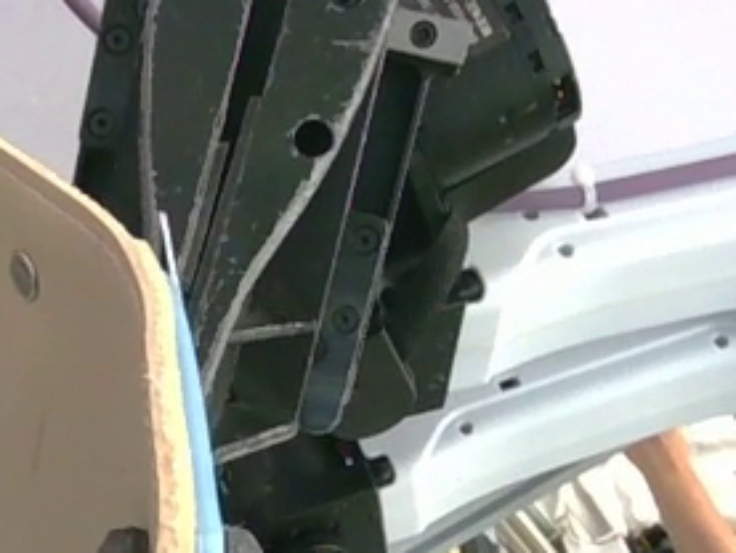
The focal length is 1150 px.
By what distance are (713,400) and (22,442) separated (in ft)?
1.253

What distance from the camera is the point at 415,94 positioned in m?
0.271

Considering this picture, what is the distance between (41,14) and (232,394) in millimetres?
508

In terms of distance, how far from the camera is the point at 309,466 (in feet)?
1.471

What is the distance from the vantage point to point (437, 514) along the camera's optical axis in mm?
481

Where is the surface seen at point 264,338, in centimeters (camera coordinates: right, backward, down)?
(-2.3, -24.7, 1.4)

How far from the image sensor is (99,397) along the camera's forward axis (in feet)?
0.479

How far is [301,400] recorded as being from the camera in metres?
0.258

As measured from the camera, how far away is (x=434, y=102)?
0.326m

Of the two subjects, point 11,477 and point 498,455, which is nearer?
point 11,477

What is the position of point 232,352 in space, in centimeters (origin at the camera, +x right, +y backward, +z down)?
(-2.9, -24.0, 1.6)

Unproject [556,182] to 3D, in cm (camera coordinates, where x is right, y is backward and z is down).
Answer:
(6.3, -42.2, -3.2)

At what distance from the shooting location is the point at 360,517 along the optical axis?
452 millimetres

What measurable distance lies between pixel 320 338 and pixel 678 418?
0.918ft

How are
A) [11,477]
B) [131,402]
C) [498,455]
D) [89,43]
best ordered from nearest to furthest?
[131,402] → [11,477] → [498,455] → [89,43]

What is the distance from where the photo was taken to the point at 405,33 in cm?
26.4

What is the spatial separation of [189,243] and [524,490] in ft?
1.078

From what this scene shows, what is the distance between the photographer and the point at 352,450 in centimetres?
45.3

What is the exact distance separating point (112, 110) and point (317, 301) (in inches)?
2.40

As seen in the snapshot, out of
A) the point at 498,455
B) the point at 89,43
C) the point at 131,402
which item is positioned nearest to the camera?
the point at 131,402

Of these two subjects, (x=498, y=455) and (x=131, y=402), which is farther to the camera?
(x=498, y=455)

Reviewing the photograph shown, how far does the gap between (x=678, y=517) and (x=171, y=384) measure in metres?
1.268
